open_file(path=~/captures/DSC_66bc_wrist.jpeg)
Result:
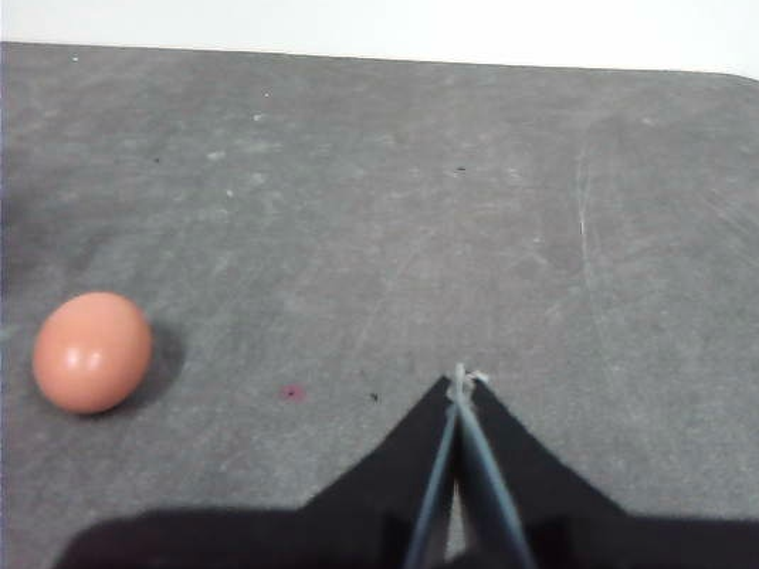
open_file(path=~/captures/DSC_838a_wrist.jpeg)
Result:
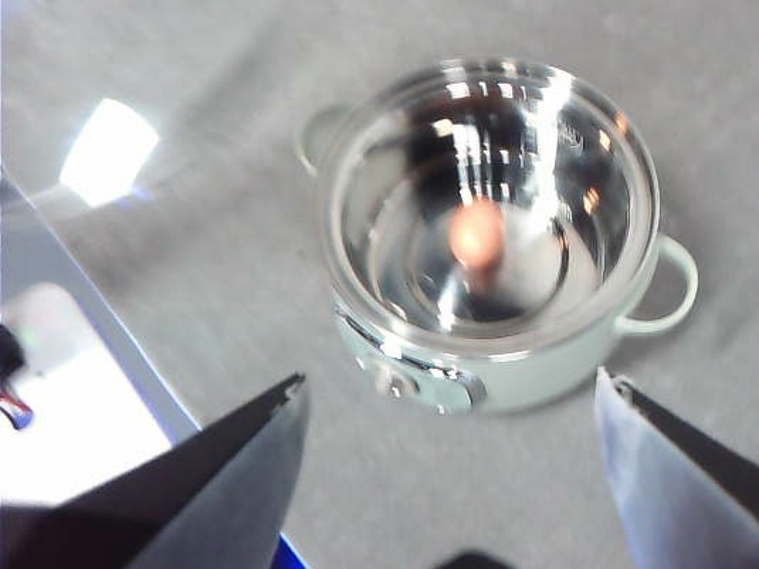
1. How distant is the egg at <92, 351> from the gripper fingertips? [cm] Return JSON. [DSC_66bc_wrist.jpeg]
{"result_cm": 19.2}
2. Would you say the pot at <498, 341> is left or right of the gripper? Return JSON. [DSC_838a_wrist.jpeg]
{"result": "right"}
